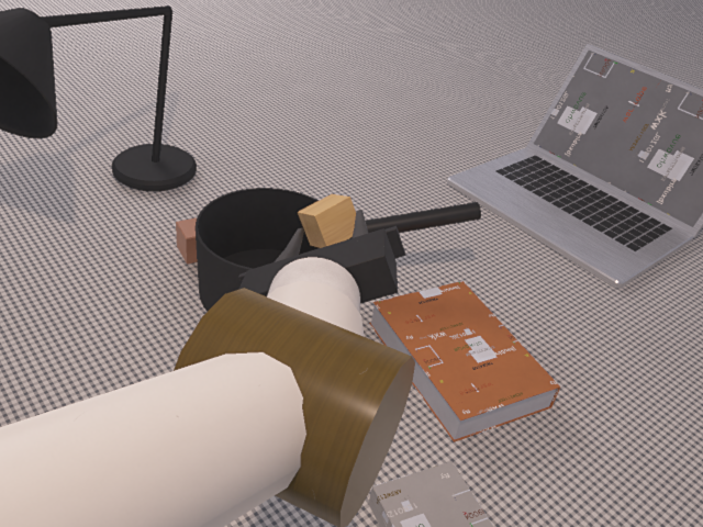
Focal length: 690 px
- Let me know the depth of point (469, 443).
- Roughly 0.696m.
- Which of the block near (328, 221) or the book near (464, 359) is the shorter distance from the camera?
- the block
- Depth estimate for the laptop near (620, 167), please.
- The laptop near (620, 167) sits about 1.126m away.
- Between point (454, 511) and point (649, 237), how much farther out is the latter?
- Estimated 0.429m.
